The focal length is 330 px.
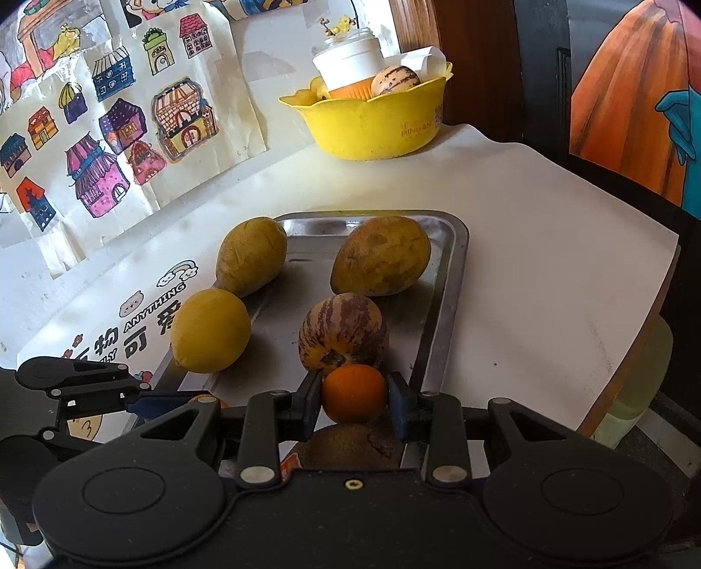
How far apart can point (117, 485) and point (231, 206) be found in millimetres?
408

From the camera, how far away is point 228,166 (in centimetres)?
42.3

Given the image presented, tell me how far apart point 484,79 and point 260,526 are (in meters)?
0.589

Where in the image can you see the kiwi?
(351, 447)

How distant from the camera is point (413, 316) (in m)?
0.216

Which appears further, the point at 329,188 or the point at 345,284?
the point at 329,188

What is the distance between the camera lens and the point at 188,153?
37.2 centimetres

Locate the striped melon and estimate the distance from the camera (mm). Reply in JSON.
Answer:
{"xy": [344, 331], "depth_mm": 167}

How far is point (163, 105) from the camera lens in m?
0.316

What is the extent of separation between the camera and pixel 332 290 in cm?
25.4

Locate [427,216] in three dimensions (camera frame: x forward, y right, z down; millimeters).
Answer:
(261, 61, -70)

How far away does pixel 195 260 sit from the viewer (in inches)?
13.30

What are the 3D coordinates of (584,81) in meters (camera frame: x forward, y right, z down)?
(0.352, 0.388, -0.371)

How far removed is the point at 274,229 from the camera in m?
0.252

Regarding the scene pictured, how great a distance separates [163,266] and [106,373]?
21.2 cm

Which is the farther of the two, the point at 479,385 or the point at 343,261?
the point at 343,261

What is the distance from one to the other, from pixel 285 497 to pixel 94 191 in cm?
46.9

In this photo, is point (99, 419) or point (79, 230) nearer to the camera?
point (99, 419)

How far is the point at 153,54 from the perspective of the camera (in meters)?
0.263
